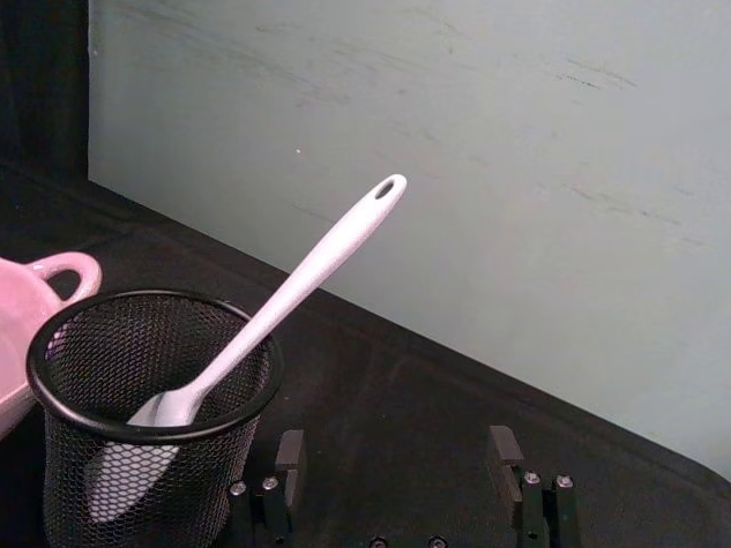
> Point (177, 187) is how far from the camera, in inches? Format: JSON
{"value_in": 32.5}
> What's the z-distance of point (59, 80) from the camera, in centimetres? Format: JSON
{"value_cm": 74.3}
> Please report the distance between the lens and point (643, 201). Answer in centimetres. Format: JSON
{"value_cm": 60.2}
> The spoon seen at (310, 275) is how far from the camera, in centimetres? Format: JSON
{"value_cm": 18.6}
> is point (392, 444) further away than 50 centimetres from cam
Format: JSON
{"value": false}
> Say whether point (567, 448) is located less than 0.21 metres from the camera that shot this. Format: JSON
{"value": false}
